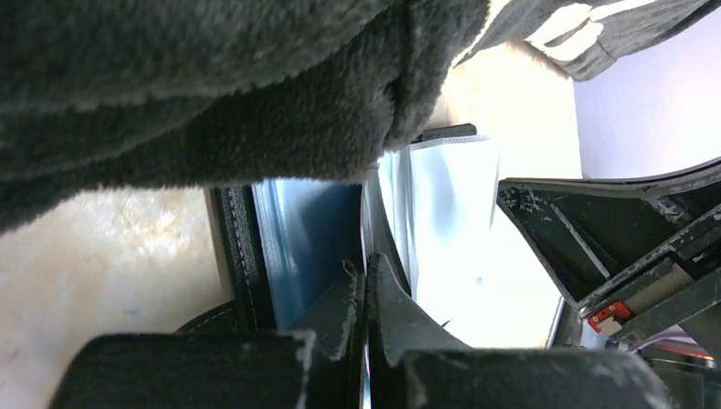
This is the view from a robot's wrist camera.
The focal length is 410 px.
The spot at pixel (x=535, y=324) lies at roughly 35.5 cm from the camera.
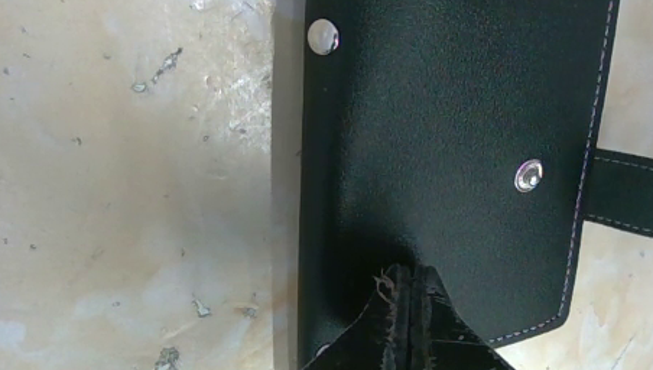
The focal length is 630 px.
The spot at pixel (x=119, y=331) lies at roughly 13.4 cm from the camera.
